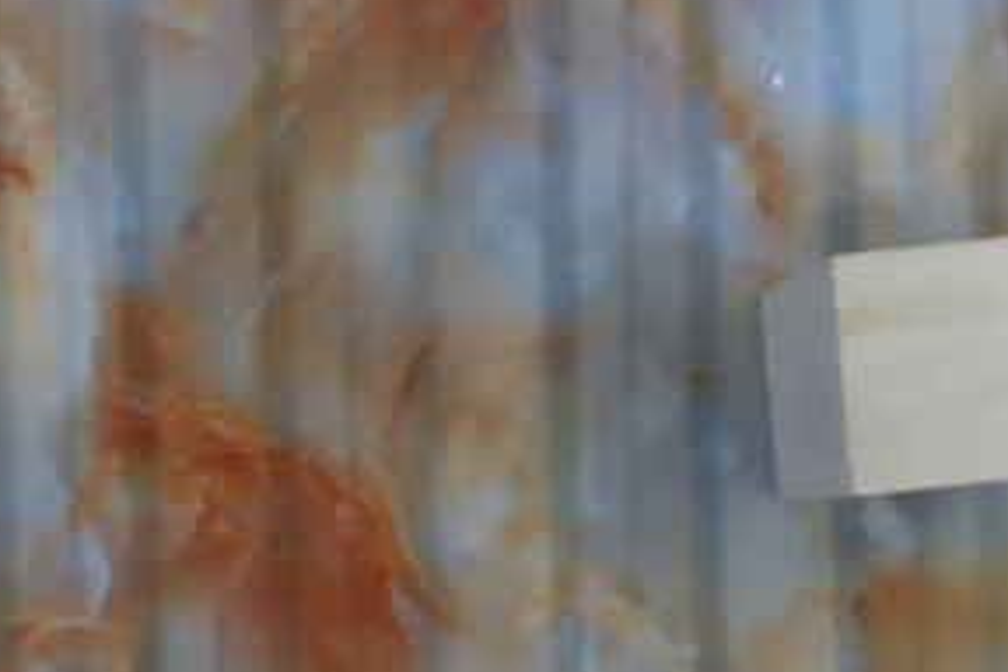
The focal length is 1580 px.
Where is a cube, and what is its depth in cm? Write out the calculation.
Location: (922, 337)
Endpoints: (915, 250), (940, 483)
Apparent span = √((940 − 915)² + (483 − 250)²) = 234 px
Actual span ≈ 5.8 cm
Distance = focal length × actual span ÷ apparent span = 1580 × 5.8 ÷ 234 = 39.2 cm
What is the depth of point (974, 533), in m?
0.450
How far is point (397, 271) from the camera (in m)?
0.446
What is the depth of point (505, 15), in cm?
44.4
